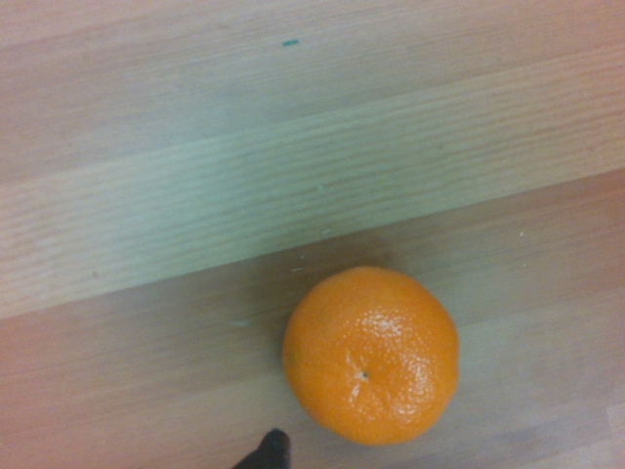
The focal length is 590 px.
Prompt: distance camera the tangerine at <372, 356>
Response: I'd estimate 156 mm.

Prompt: How wide is the tangerine at <372, 356> where the fingers would close on it?
Response: About 49 mm, judging by the image.

